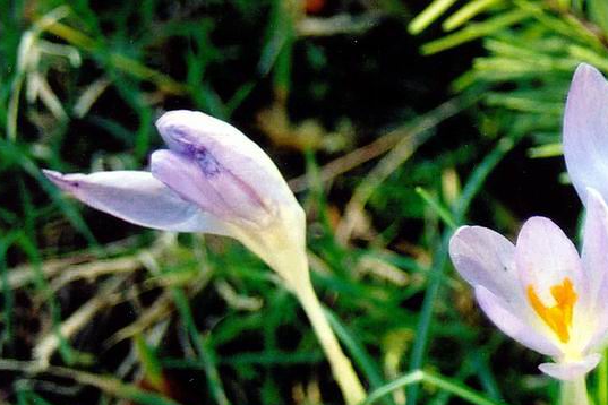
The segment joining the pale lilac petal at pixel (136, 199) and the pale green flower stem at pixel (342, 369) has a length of 5 centimeters.
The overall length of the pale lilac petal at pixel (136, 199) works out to 3 centimeters.
